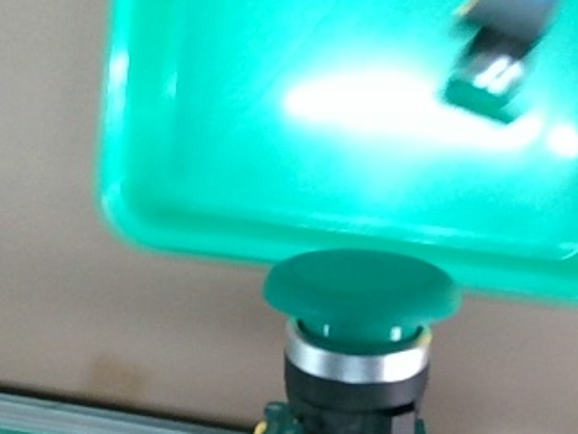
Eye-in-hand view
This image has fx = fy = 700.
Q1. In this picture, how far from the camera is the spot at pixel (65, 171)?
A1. About 36.0 cm

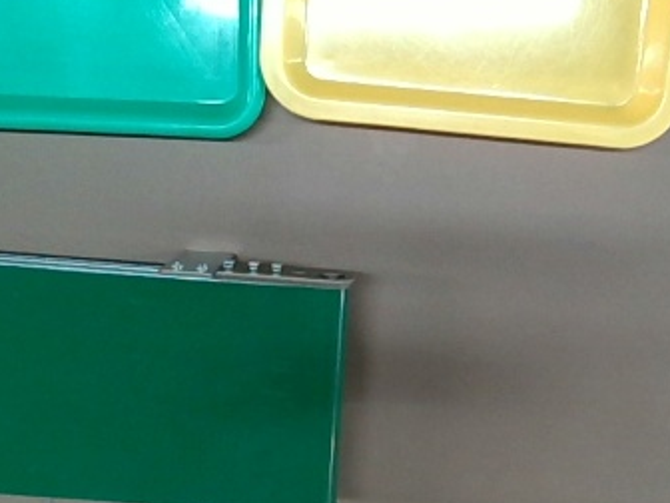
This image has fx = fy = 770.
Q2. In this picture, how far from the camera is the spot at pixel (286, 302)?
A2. About 46.7 cm

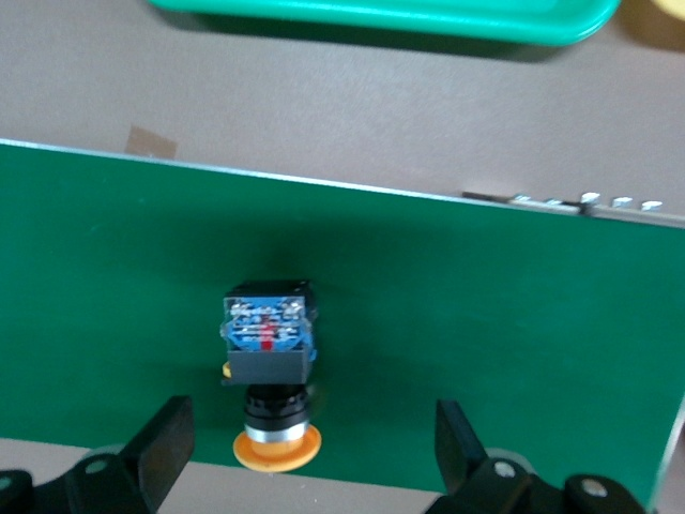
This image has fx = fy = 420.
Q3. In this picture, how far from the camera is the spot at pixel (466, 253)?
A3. About 18.5 cm

